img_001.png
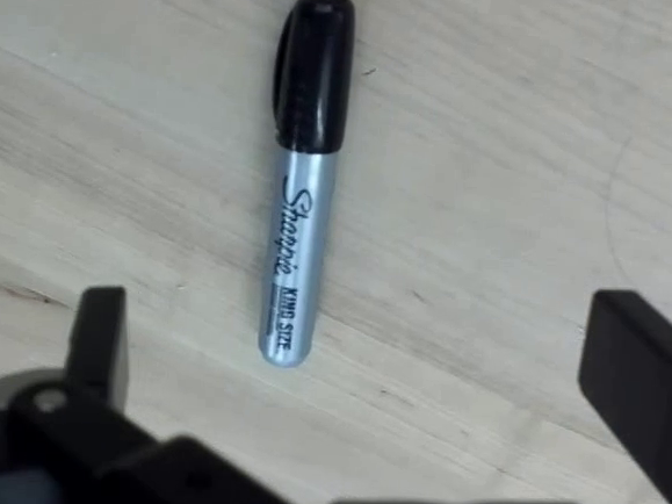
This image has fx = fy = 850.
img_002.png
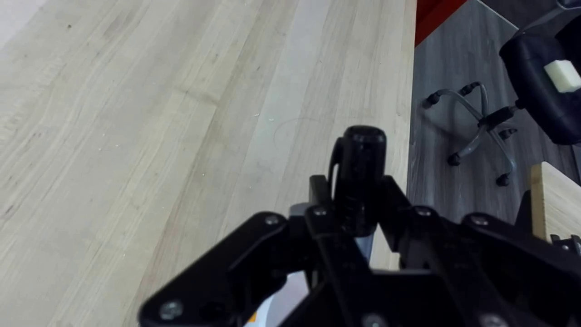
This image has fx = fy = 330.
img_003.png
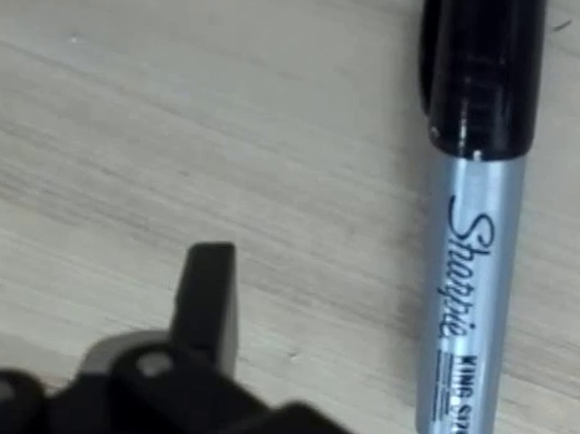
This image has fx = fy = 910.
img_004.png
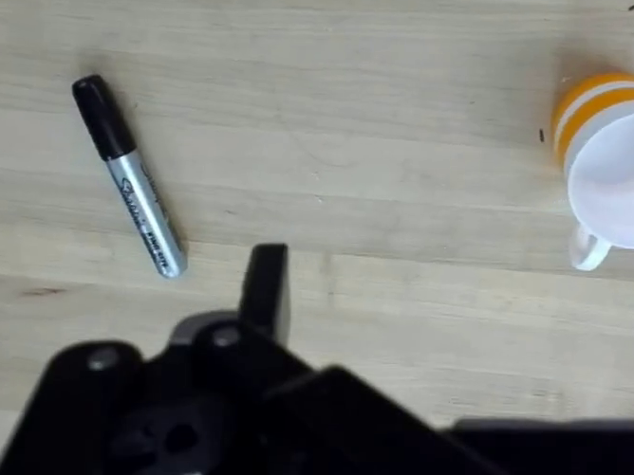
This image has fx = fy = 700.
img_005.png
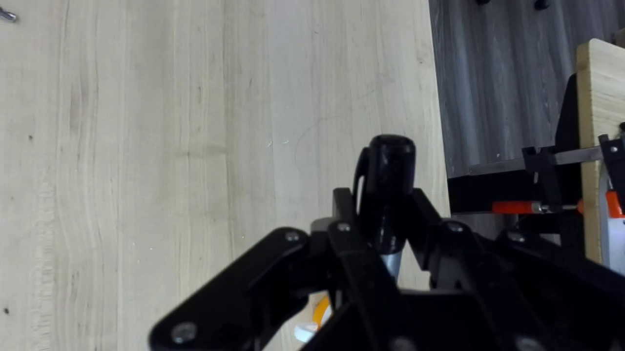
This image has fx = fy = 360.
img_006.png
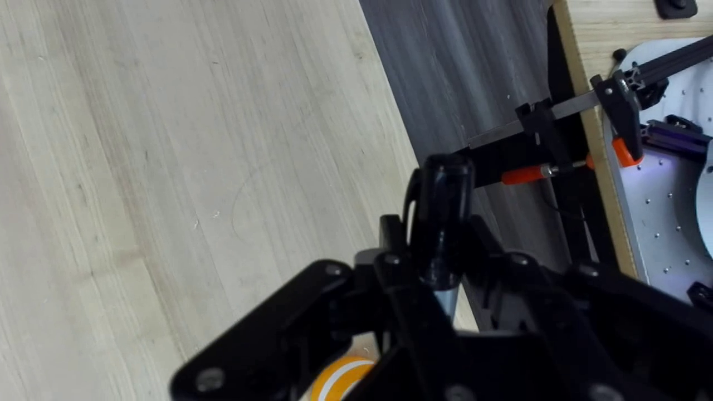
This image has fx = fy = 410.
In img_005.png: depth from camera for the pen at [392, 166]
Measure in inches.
~5.7 inches
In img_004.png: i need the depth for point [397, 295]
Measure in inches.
~18.7 inches
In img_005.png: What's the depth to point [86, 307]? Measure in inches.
~10.6 inches
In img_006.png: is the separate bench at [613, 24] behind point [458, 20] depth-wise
no
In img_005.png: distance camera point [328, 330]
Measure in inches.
~3.3 inches
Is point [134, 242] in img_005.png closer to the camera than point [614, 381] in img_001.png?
no
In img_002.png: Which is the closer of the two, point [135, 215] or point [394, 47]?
point [135, 215]
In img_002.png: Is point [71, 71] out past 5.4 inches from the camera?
yes
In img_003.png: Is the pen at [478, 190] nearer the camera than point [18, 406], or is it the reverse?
point [18, 406]
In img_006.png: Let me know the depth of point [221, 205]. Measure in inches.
~12.2 inches
